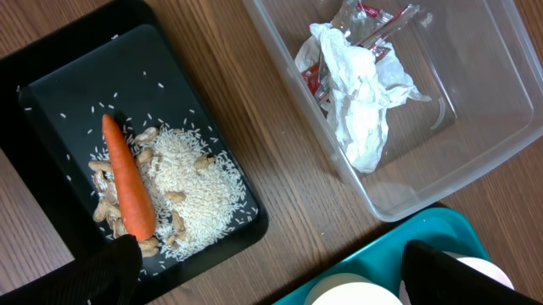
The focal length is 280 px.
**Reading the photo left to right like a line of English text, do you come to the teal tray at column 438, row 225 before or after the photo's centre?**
after

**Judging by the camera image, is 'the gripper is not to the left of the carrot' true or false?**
true

